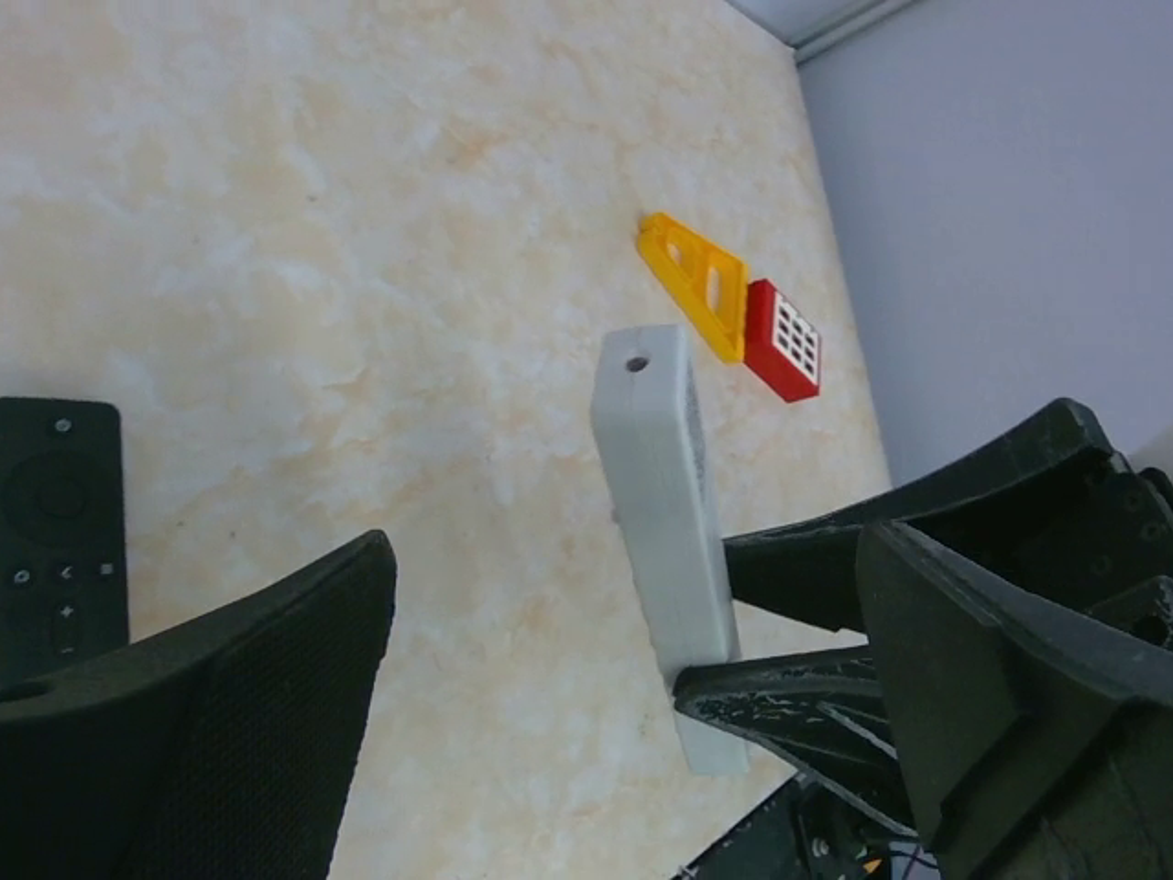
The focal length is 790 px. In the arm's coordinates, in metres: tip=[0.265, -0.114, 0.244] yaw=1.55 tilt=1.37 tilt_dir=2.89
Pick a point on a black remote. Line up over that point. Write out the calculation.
Black remote: at (54, 439)
Where the gripper would land: (166, 651)
Offset right in the image ≈ -0.055 m
Offset up in the image ≈ 0.063 m
Image right, in the arm's axes = (cos(yaw), sin(yaw)) = (cos(1.55), sin(1.55)) = (0.021, 1.000)
Image up, in the arm's axes = (-sin(yaw), cos(yaw)) = (-1.000, 0.021)
Move = offset right × image right + offset up × image up = -0.055 × (0.021, 1.000) + 0.063 × (-1.000, 0.021) = (-0.064, -0.054) m
Target = tip + move = (0.265, -0.114) + (-0.064, -0.054) = (0.201, -0.168) m
Length of the move = √((-0.064)² + (-0.054)²) = 0.084 m
Lined up already (within 0.02 m)? 0.084 ≥ 0.02, so no
